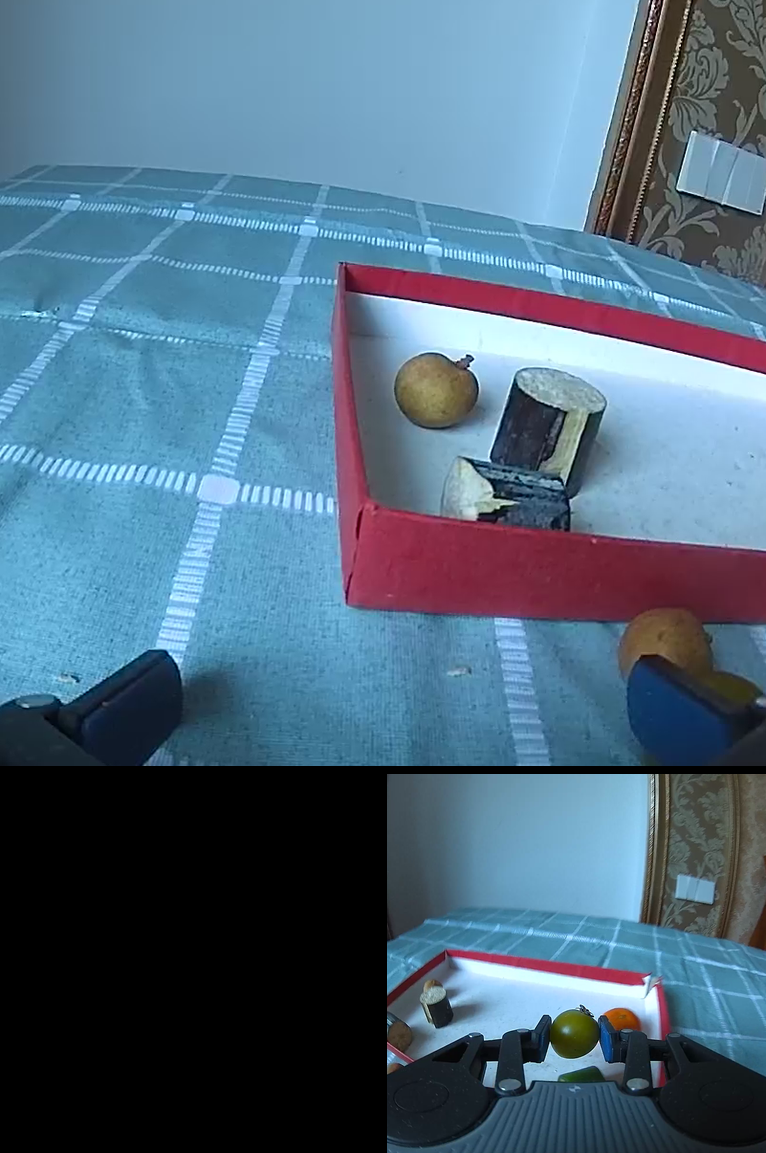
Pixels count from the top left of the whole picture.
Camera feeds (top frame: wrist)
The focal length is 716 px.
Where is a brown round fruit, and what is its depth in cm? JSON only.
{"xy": [434, 388], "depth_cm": 25.9}
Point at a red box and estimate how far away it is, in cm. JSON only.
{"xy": [618, 567], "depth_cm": 18.6}
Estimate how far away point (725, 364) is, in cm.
36.9
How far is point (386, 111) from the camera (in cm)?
78.5
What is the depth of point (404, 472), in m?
0.245
